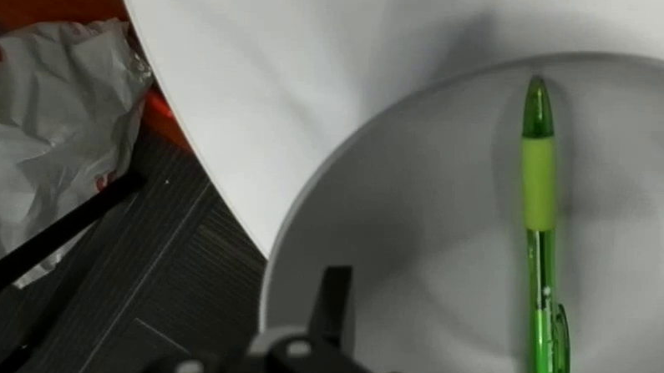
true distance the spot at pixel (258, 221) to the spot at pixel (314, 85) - 6 cm.
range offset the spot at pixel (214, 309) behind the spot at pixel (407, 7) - 90 cm.
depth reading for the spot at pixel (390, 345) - 21 cm.
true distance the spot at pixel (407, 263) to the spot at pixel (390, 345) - 3 cm.
